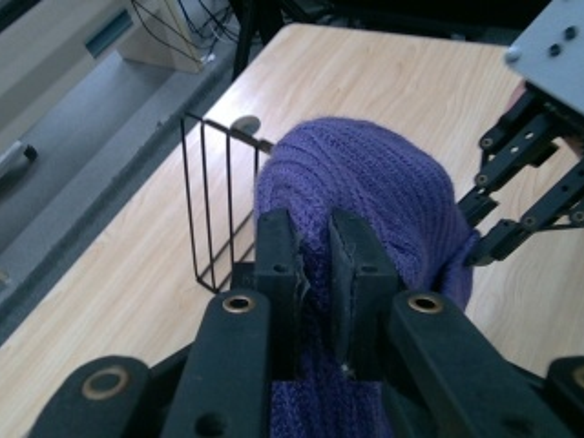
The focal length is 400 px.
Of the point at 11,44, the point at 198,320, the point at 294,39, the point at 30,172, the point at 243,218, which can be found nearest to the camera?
the point at 198,320

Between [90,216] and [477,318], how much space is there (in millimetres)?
1393

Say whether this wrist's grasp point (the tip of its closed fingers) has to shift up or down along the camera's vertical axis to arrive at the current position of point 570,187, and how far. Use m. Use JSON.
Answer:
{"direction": "up", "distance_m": 0.024}

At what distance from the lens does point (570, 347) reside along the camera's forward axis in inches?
13.40

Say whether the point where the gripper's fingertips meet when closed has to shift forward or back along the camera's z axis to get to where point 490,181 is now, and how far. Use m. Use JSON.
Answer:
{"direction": "forward", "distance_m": 0.134}

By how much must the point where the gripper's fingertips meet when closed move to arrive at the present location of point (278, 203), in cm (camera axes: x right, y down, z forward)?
(-0.7, -1.2, 0.5)

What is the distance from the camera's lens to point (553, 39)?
18.2 cm

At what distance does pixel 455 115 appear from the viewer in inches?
19.77

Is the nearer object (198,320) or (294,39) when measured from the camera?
(198,320)

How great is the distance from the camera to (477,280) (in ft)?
1.271

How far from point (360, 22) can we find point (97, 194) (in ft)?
4.162

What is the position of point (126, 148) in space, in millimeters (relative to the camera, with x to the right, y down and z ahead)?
(-670, -285, 1566)

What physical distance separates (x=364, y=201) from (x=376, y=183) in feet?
0.042

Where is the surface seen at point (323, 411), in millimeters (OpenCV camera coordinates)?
(8, 46, 95)

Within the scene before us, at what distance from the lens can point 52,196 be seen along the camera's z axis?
152.3cm

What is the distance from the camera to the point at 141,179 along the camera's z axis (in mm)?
1455

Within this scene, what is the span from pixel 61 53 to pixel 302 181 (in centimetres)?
147.6

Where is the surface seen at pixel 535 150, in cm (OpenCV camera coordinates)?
(14.2, -4.0, 23.8)

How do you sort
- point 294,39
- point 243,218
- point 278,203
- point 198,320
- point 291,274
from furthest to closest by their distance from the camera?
point 294,39
point 243,218
point 198,320
point 278,203
point 291,274

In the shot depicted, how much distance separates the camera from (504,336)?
35.6 centimetres

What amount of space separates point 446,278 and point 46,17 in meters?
1.454

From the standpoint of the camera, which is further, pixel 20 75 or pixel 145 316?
pixel 20 75

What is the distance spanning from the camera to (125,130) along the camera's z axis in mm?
1636

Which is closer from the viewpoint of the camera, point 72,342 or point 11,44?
point 72,342

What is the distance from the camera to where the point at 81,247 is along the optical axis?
1.348m

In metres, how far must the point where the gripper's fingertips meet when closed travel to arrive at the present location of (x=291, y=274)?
0.036

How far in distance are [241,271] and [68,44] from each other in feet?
4.943
